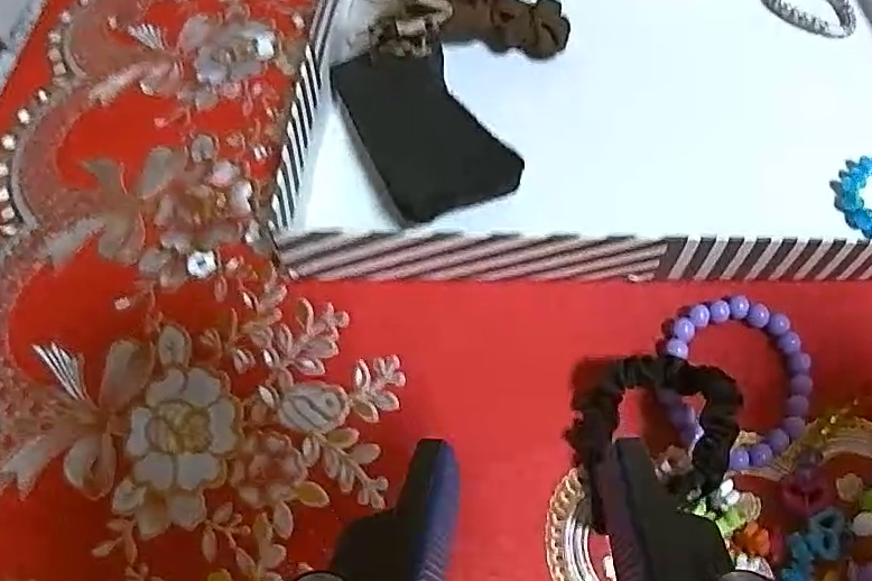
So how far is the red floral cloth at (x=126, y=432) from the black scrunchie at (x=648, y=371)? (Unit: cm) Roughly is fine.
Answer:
about 20 cm
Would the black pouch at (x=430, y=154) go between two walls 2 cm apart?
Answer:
no
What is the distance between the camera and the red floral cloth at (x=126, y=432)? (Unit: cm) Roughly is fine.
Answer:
about 23 cm
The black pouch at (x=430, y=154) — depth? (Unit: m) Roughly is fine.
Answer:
about 0.27 m
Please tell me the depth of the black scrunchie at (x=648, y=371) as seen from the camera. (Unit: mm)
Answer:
about 241 mm
